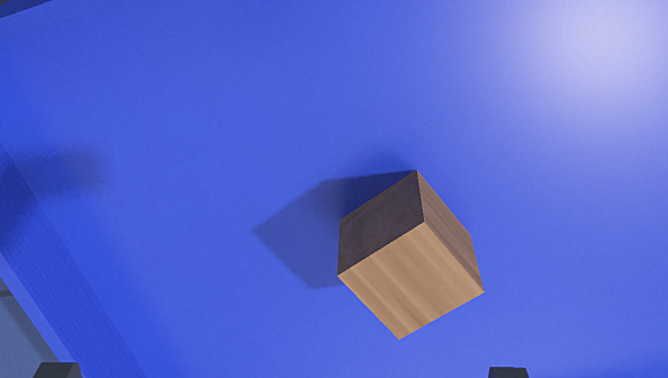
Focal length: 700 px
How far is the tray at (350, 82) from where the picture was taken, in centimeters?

23.5 centimeters

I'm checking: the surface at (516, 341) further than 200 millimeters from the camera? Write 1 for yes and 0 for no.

1

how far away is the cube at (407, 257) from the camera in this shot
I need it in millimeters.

227 millimeters

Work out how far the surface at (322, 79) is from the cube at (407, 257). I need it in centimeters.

6.6 centimeters

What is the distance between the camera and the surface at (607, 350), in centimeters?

29.0 centimeters

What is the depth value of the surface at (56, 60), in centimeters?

23.4 centimeters

